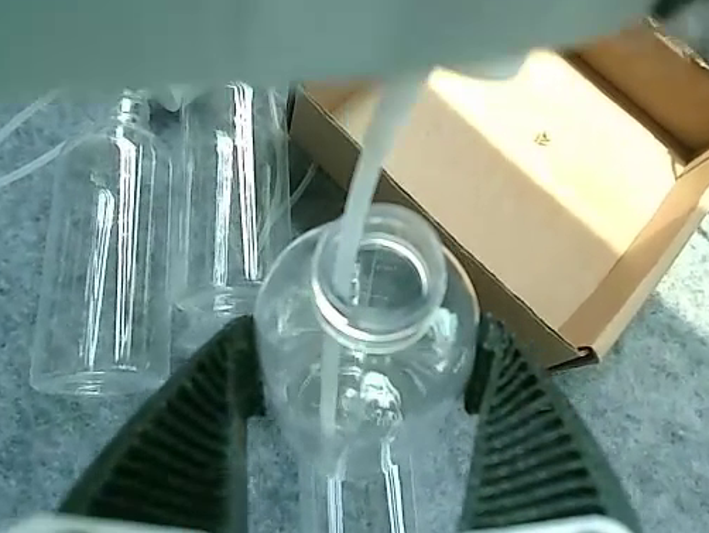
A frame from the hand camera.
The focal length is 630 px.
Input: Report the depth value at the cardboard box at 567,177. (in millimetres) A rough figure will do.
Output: Roughly 300 mm.
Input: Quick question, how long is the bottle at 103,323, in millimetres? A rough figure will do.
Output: Roughly 112 mm.
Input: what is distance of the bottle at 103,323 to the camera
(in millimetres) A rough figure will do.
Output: Roughly 233 mm.
